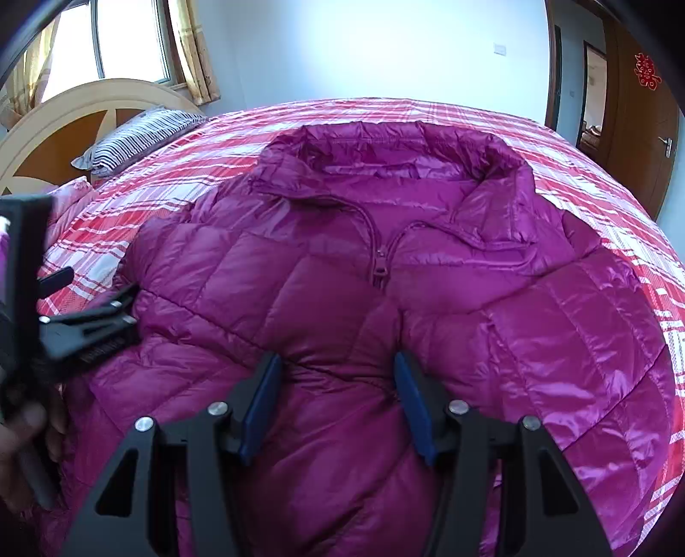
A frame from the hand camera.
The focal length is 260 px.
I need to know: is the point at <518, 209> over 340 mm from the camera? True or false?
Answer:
False.
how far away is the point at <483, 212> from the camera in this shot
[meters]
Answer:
0.154 m.
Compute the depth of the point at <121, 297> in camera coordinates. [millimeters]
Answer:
152 mm.
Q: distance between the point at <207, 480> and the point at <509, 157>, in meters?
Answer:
0.259 m.
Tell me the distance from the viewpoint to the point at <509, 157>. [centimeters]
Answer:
15.9 cm.
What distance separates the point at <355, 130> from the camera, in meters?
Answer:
0.217 m.
